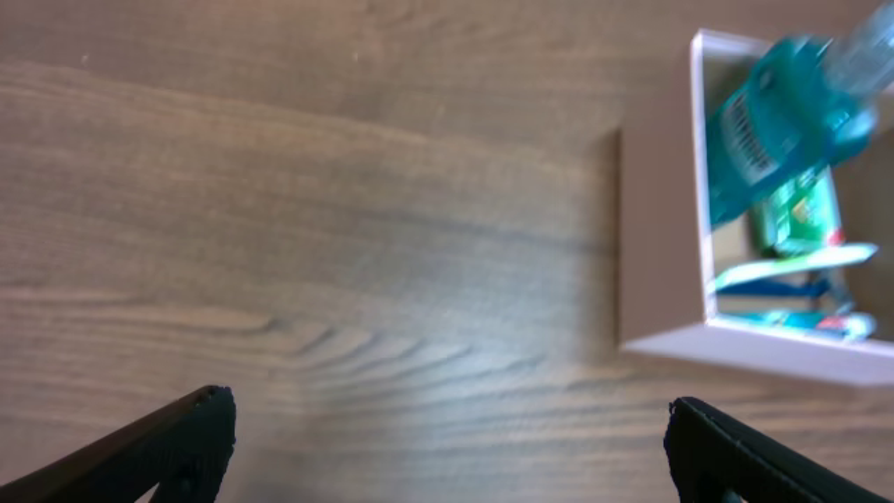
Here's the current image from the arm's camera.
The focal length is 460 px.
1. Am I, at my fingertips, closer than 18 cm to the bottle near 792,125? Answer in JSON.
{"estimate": false}
